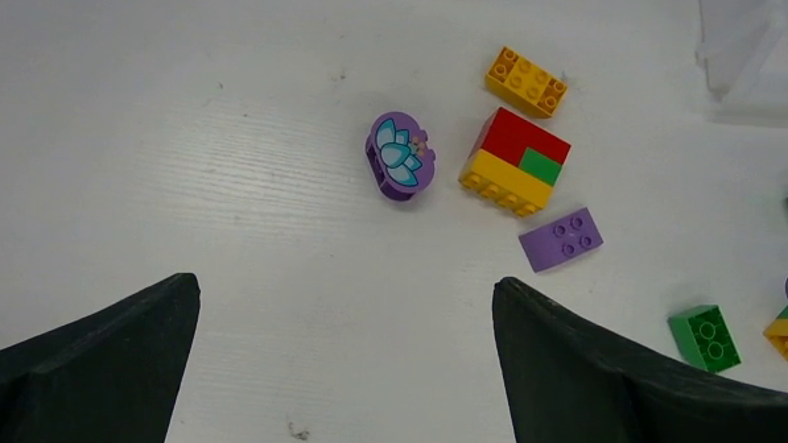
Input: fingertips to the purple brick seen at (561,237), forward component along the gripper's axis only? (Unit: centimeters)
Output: 16.2
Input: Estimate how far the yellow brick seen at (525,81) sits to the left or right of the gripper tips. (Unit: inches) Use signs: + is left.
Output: -5.4
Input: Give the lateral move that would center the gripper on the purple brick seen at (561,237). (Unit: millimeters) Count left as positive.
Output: -158
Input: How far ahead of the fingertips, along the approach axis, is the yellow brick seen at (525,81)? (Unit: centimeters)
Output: 27.0
